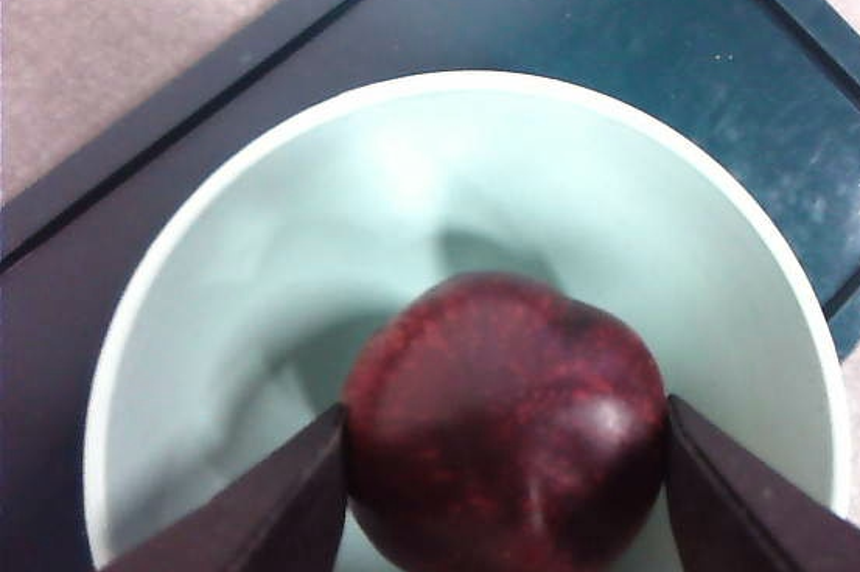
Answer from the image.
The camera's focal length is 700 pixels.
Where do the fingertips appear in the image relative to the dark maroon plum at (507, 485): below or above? above
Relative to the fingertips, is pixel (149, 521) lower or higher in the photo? lower
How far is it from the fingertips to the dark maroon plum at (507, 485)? roughly 2 cm
